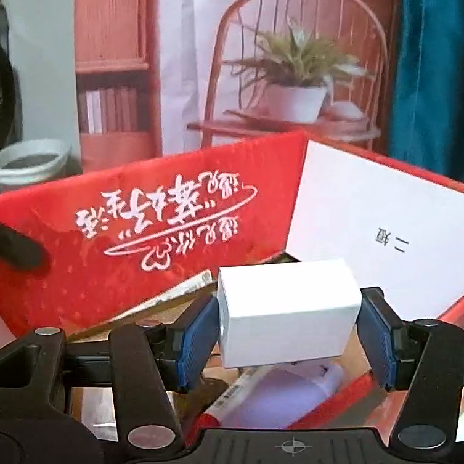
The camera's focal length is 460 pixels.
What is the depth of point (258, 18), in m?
1.063
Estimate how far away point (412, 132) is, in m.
0.642
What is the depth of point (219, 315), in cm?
12.8
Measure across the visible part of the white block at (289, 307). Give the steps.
Actual size ≈ 3.0 cm
Opposite edges: (286, 263), (294, 362)
Size in the image = √((294 − 286)² + (362 − 263)²) = 99 px
